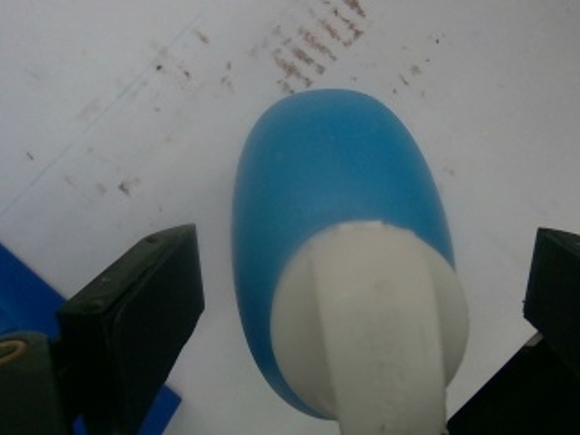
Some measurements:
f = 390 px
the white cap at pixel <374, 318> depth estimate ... 5.5 centimeters.
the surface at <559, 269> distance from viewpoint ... 8.1 centimeters.
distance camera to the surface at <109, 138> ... 24.8 centimeters.
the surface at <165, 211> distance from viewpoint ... 25.0 centimeters.
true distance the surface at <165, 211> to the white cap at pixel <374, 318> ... 21.4 centimeters.
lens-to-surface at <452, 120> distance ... 24.4 centimeters.
